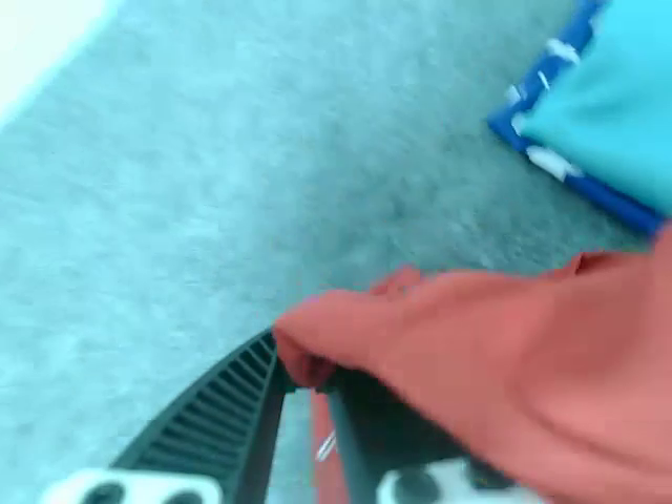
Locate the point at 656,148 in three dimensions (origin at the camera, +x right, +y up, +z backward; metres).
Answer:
(0.163, 0.053, -0.241)

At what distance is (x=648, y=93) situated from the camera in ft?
0.82

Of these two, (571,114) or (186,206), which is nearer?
(571,114)

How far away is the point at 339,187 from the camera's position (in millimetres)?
295

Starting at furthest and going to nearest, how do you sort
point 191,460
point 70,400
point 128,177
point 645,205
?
1. point 128,177
2. point 70,400
3. point 645,205
4. point 191,460

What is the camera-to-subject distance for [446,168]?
288 mm

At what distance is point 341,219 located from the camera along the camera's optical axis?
28.9 centimetres

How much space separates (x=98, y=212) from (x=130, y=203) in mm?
23

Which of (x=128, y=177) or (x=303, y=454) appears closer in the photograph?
(x=303, y=454)

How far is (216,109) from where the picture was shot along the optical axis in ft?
1.07

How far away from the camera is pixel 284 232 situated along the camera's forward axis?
0.958 ft

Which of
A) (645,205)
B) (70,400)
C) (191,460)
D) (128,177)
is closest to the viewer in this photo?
(191,460)

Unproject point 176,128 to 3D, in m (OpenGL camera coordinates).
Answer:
(-0.109, 0.085, -0.327)

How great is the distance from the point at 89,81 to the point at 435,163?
260 millimetres

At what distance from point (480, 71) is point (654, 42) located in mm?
94

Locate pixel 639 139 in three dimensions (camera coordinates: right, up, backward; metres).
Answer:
(0.158, 0.059, -0.246)

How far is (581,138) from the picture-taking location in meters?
0.26

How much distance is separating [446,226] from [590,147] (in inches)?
3.35

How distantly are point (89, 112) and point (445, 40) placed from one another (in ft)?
0.83

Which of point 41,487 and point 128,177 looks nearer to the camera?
point 41,487

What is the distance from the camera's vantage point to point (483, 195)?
0.28 m

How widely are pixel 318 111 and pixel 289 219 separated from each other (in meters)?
0.08

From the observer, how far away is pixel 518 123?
282 millimetres
